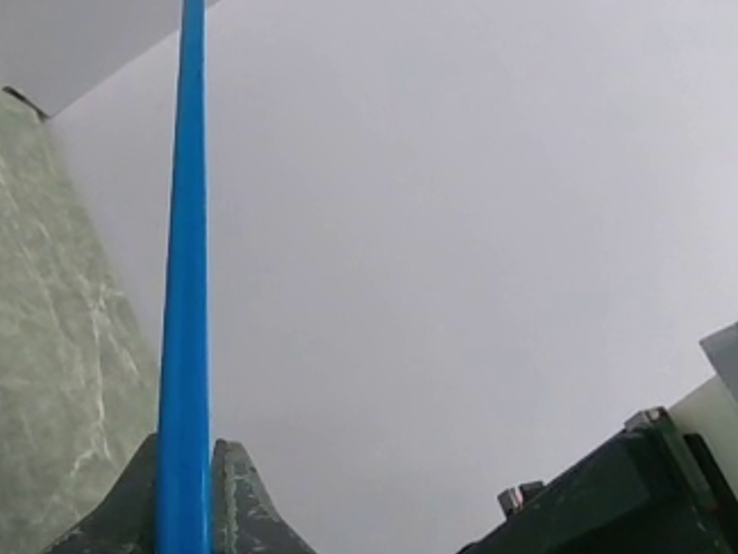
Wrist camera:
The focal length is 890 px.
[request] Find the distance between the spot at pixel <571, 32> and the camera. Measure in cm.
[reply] 84.0 cm.
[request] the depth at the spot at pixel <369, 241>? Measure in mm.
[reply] It's about 839 mm away.
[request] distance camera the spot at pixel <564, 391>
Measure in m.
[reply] The camera is 0.787 m from the spot at pixel <564, 391>.
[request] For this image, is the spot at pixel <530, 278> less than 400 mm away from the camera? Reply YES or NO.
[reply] NO
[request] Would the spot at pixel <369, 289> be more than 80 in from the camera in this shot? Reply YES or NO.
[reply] NO
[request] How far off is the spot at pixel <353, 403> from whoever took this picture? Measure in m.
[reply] Approximately 0.815 m.
